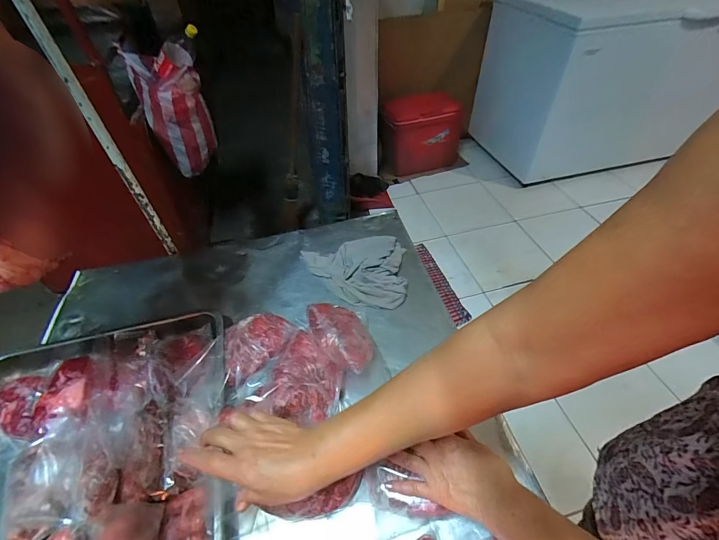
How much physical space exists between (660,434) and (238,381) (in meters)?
0.570

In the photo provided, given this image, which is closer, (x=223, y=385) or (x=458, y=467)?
(x=458, y=467)

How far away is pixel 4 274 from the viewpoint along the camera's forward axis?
36.6 cm

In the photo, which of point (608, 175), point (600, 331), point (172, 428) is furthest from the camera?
point (608, 175)

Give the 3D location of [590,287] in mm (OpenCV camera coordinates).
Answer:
(166, 12, 253)

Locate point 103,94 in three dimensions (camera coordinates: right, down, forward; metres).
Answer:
(-0.762, -0.523, 1.051)

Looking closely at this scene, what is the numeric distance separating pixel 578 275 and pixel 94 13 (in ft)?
6.263

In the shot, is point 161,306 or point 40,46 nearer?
point 40,46

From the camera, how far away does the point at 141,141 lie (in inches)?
47.90

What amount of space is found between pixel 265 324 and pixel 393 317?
0.774 feet

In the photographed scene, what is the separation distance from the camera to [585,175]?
1.960 m

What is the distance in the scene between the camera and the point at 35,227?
2.405 feet

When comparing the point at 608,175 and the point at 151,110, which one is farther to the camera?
the point at 608,175

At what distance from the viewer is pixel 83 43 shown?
3.162 feet

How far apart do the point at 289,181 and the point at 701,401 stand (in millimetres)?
1472

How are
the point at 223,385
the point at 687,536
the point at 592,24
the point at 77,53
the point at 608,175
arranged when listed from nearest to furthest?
1. the point at 687,536
2. the point at 223,385
3. the point at 77,53
4. the point at 592,24
5. the point at 608,175

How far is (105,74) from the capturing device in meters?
1.018

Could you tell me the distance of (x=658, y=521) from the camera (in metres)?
0.372

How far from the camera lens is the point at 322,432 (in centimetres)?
37.6

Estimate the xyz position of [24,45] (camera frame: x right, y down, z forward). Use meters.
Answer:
(-0.502, -0.335, 0.528)

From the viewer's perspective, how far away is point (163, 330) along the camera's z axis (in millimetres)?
634

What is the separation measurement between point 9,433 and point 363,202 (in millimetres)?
1516

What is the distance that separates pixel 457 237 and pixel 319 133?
0.827 metres
